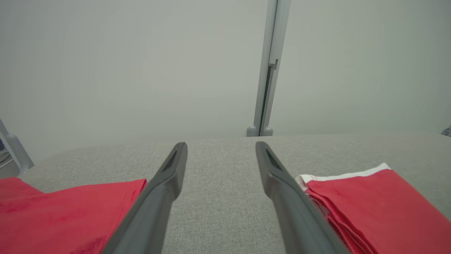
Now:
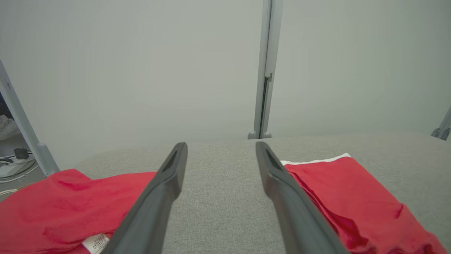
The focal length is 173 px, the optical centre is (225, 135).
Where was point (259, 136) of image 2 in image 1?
[259, 131]
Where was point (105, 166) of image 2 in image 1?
[67, 169]
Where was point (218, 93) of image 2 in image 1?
[215, 81]
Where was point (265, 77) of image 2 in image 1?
[269, 65]
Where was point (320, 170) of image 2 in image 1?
[358, 190]
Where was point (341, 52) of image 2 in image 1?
[357, 39]
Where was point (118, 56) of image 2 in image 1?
[96, 32]
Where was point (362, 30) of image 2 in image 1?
[381, 14]
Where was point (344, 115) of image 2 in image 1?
[352, 110]
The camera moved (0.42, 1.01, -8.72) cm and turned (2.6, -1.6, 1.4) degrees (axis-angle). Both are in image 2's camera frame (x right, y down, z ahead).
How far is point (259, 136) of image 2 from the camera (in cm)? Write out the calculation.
In image 1: (259, 131)
Lens distortion: small
With the camera's turn undone = (259, 131) rotated by (-2.6, 1.6, -1.4) degrees = (264, 138)
Disparity in x = 264 - 259 = 5 px, too small to triangulate
Depth by eye ≈ 84.1 cm
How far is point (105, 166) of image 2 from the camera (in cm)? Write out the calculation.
In image 1: (67, 169)
Lens distortion: too large to triangulate
Depth by eye ≈ 38.6 cm
